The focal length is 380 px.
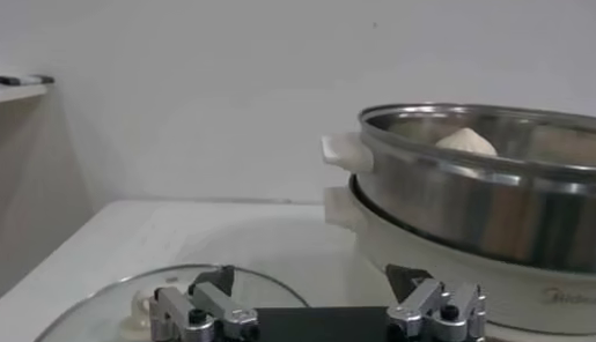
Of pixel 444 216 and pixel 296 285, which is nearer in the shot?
pixel 444 216

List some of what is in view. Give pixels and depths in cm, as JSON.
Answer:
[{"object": "steamer", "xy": [521, 210], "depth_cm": 25.5}]

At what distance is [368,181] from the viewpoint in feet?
1.178

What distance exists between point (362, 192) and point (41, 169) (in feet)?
2.077

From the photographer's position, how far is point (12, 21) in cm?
62.3

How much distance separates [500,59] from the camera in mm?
649

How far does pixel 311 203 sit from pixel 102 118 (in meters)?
0.411

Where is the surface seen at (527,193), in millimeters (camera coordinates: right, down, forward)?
(150, 15, 250)

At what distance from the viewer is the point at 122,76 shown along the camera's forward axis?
0.652 m

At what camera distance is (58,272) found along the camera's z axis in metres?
0.482

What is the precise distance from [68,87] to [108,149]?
0.123 meters

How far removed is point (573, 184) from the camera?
24.0 cm

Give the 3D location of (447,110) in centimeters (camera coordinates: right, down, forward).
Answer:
(18.8, -7.6, 48.3)

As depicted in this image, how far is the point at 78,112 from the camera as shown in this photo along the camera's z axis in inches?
26.34

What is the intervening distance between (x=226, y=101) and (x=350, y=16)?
0.250 metres

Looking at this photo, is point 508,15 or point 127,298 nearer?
point 127,298

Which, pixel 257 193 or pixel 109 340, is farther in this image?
pixel 257 193

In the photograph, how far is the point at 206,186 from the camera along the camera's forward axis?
28.06 inches
